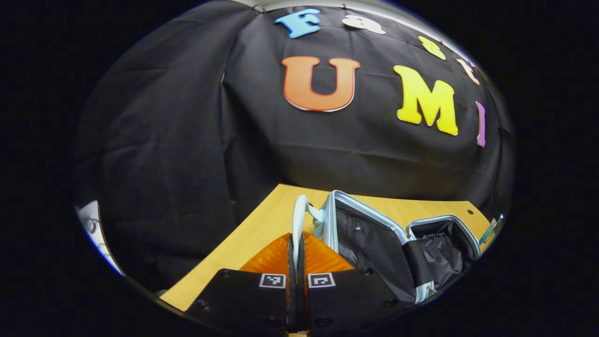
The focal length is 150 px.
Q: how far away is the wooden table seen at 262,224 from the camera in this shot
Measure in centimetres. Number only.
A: 35.3
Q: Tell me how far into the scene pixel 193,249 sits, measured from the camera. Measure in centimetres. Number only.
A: 49.7
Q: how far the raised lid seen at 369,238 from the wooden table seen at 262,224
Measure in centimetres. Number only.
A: 26.0
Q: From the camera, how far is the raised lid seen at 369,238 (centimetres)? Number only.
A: 23.7
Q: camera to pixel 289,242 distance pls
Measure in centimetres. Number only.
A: 11.2
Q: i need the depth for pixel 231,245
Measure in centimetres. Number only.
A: 26.9
